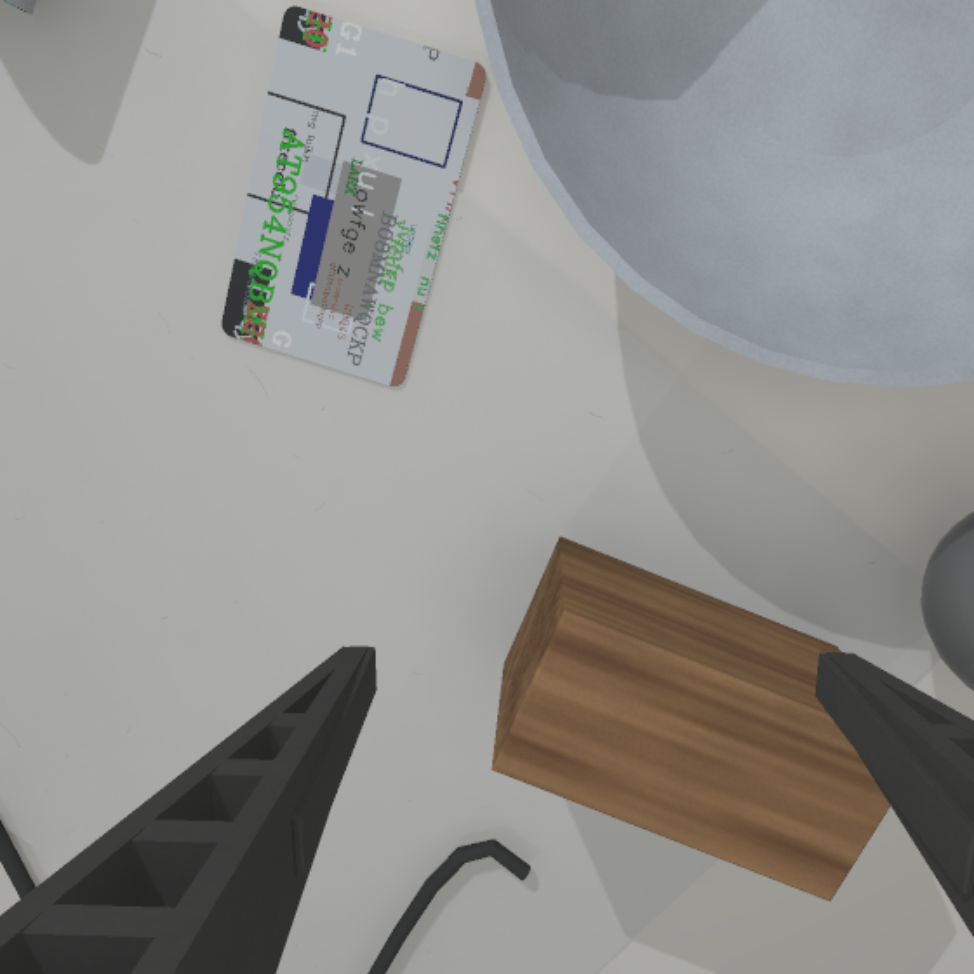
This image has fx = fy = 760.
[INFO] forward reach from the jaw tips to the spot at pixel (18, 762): 12.1 cm.
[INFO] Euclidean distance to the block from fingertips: 7.6 cm.
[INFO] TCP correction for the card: Left by 5.7 cm, up by 8.0 cm.
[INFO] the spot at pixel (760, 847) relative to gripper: Right by 4.7 cm, down by 7.4 cm, forward by 5.8 cm.
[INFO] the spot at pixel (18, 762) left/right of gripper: Left.
